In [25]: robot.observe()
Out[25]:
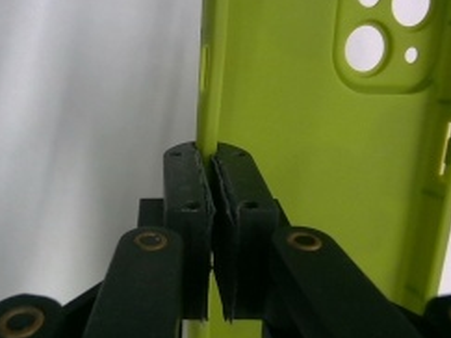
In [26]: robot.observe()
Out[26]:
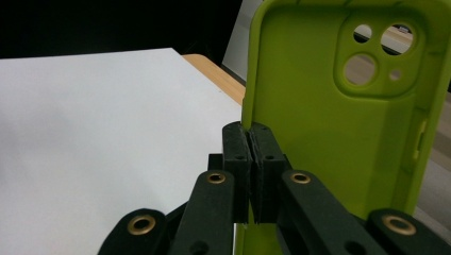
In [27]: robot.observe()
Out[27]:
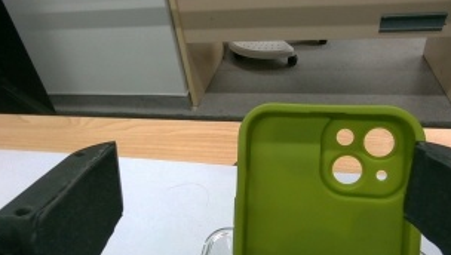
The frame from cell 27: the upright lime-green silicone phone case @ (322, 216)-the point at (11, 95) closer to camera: The upright lime-green silicone phone case @ (322, 216)
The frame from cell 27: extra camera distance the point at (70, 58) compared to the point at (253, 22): 270mm
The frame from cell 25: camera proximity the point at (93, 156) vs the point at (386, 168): The point at (386, 168)
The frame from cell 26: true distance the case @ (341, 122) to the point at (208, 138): 262mm
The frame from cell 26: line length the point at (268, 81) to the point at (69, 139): 284mm
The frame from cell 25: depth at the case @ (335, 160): 107mm
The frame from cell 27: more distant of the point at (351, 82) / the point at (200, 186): The point at (351, 82)
